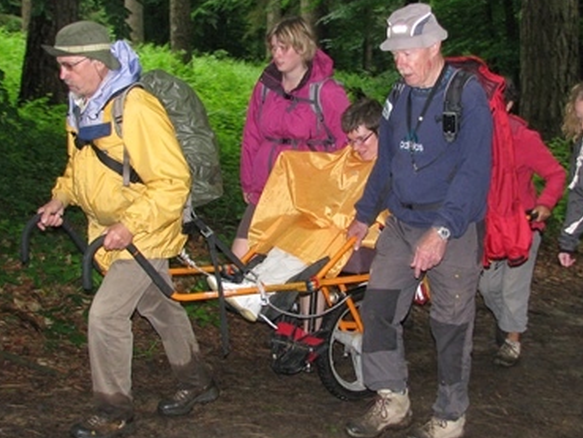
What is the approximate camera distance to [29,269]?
8.23 metres

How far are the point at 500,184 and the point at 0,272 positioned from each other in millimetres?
4333

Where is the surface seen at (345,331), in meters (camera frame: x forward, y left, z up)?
(6.28, -0.35, -0.74)

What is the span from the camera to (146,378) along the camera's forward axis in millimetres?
6731

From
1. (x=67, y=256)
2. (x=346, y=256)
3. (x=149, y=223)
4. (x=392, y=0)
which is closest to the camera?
(x=149, y=223)

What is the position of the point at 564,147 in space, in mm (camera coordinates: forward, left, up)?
(13426, -3902, 1014)

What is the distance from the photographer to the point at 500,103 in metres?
5.51

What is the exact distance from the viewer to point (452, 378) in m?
5.58

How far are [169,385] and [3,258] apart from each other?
2.52 metres

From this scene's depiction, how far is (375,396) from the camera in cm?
650

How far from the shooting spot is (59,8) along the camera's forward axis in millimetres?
11918

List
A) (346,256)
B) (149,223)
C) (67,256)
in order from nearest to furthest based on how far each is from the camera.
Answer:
1. (149,223)
2. (346,256)
3. (67,256)

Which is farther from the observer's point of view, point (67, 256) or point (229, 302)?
point (67, 256)

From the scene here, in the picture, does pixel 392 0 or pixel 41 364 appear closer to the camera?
pixel 41 364

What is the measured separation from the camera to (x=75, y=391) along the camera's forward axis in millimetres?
6384

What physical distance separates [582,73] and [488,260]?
1441 centimetres

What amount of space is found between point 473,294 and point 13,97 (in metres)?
10.5

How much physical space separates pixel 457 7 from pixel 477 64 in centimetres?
1312

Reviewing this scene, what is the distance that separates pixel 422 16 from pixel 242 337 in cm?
362

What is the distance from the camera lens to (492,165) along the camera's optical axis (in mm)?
5388

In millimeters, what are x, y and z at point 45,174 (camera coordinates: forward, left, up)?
(10531, 2648, 479)

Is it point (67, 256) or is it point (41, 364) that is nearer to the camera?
point (41, 364)

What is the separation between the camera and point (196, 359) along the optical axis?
6.06m
